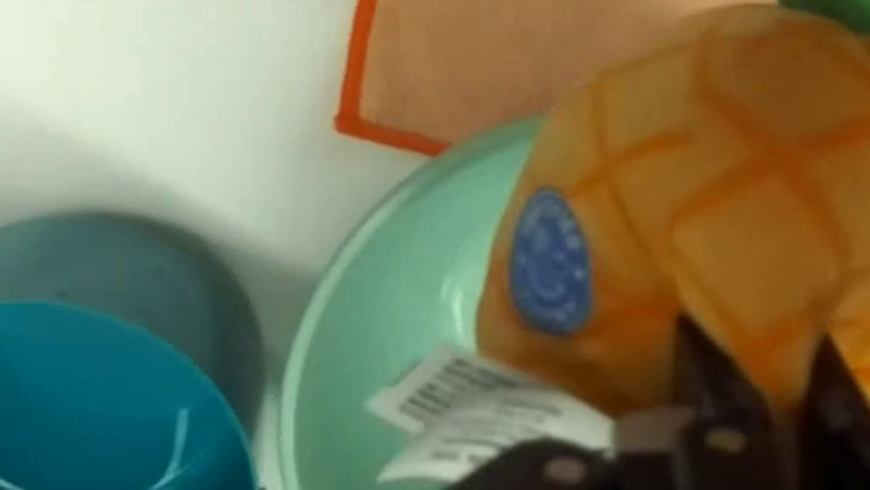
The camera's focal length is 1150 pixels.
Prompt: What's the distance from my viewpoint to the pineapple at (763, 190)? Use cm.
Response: approximately 15.5 centimeters

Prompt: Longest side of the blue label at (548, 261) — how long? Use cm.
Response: approximately 2.2 centimeters

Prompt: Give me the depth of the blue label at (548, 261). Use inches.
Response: approximately 6.8 inches

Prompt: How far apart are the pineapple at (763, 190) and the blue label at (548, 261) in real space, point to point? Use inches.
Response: approximately 1.4 inches

